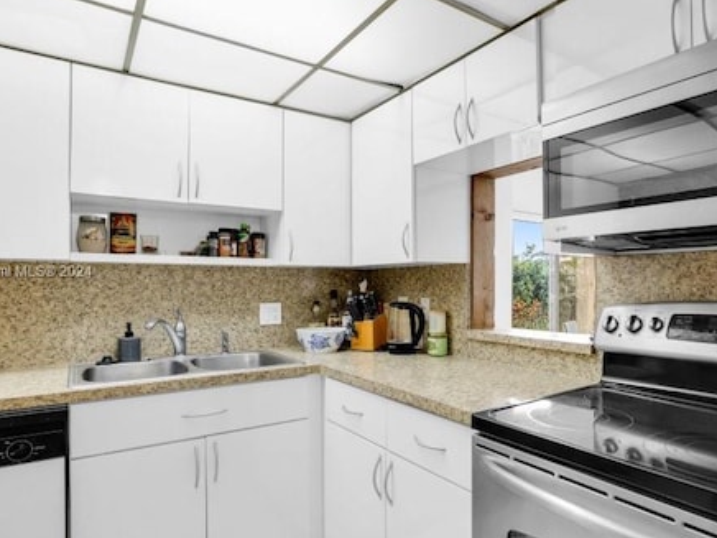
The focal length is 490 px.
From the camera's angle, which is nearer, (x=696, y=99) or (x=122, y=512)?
(x=696, y=99)

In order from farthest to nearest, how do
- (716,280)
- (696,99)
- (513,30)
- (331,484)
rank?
(331,484) > (513,30) > (716,280) > (696,99)

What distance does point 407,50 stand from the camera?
6.06 ft

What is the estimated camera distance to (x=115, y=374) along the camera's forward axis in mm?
2241

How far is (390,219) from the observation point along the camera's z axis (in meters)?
2.29

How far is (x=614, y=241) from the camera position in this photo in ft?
4.38

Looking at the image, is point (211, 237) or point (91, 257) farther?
point (211, 237)

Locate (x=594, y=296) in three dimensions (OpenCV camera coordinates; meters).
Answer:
(0.83, 0.10, 1.66)

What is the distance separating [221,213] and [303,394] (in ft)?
3.50

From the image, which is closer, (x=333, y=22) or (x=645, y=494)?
(x=645, y=494)

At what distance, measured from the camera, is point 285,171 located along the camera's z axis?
2.47 m

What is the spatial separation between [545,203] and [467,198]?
914 mm

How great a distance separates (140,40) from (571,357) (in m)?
1.92

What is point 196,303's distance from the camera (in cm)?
254

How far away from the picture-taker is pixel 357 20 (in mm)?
1660

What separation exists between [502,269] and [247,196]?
4.21ft

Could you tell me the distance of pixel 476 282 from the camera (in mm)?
2259

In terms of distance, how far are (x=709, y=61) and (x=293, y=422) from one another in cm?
184

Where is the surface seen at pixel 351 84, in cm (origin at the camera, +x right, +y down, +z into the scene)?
(-2, -81, 219)

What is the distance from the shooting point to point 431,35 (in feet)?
5.66

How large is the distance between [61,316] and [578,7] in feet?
7.66

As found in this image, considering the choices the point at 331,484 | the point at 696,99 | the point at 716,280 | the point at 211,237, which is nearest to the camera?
the point at 696,99

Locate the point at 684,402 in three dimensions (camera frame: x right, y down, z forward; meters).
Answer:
(0.89, 0.36, 1.25)
